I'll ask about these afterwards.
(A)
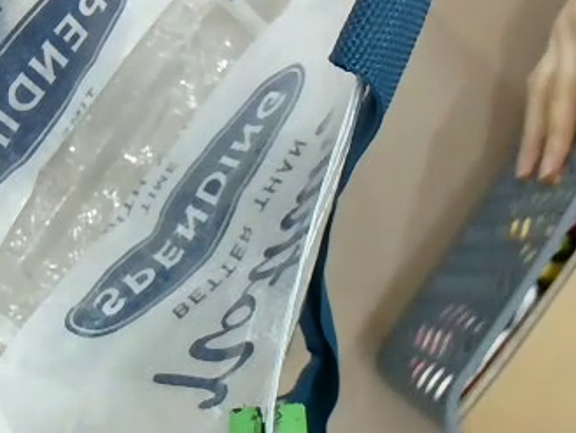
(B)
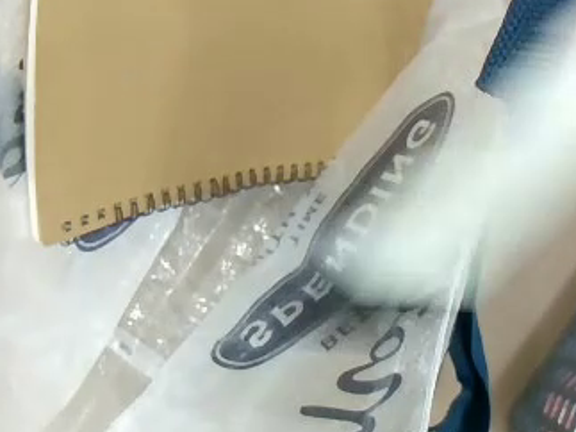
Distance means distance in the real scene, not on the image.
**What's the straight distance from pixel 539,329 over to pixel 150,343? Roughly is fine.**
around 22cm

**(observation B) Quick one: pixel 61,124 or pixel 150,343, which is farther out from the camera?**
pixel 150,343

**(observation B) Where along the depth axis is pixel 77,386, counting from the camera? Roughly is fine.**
around 34cm

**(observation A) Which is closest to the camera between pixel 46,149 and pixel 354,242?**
pixel 46,149

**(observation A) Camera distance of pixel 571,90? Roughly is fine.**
around 32cm

